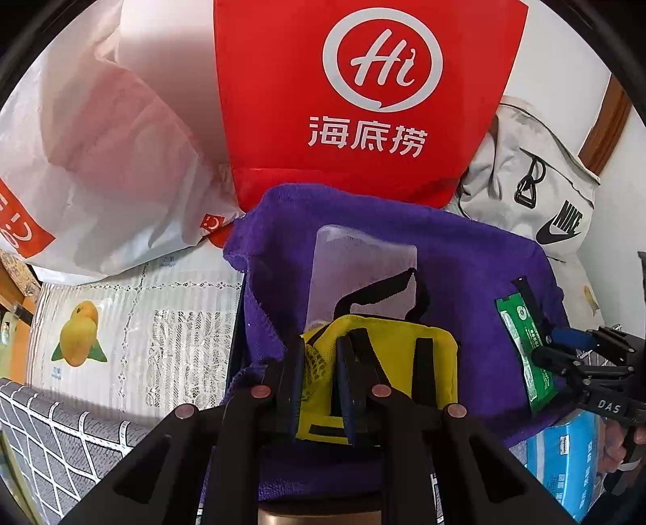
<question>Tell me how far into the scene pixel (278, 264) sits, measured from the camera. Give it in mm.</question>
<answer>Estimated at 184 millimeters.</answer>
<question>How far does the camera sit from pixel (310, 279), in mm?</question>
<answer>Its depth is about 193 millimeters.</answer>
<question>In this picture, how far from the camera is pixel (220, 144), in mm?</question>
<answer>That's 197 millimeters.</answer>
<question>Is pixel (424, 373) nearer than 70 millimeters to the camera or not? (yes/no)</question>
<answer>no</answer>
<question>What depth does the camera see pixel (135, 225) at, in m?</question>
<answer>Roughly 0.141 meters from the viewpoint.</answer>
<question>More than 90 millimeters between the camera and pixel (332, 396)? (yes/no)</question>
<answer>yes</answer>
